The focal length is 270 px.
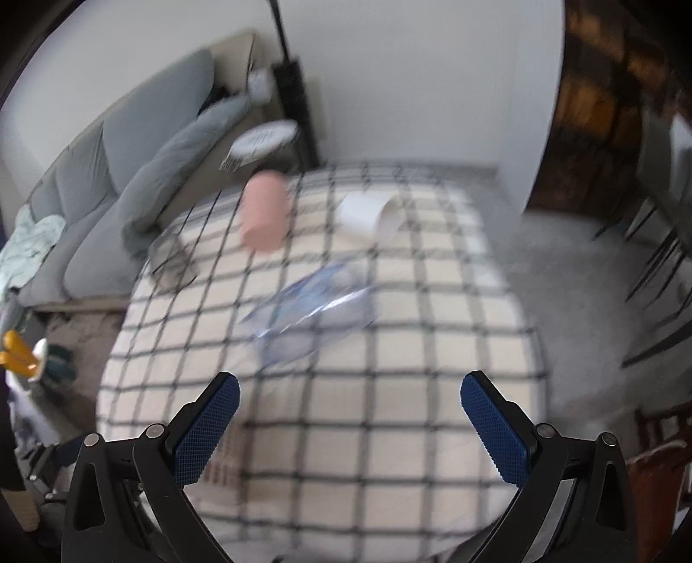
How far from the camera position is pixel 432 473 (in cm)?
19.3

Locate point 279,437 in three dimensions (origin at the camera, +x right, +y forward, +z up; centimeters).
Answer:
(-6.7, 22.7, -13.5)

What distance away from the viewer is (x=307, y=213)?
41.3 centimetres

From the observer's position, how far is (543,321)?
772 millimetres

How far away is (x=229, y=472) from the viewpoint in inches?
8.10

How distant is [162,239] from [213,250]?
9.4 cm

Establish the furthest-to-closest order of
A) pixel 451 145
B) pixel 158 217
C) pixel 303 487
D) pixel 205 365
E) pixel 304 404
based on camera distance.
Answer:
pixel 451 145
pixel 158 217
pixel 205 365
pixel 304 404
pixel 303 487

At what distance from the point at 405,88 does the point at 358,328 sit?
122.7 cm

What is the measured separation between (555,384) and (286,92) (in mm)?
1408

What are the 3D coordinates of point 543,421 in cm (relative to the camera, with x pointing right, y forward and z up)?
(19.9, 19.6, -12.6)

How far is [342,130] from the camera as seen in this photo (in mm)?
1159

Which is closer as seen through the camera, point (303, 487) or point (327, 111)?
point (303, 487)

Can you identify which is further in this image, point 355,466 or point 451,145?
point 451,145

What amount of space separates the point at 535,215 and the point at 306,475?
57.44 inches

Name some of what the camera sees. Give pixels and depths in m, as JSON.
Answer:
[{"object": "pink cup", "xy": [264, 214], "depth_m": 0.334}]

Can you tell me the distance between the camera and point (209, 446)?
75 mm

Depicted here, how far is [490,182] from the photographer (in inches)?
49.47

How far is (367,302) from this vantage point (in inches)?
9.50
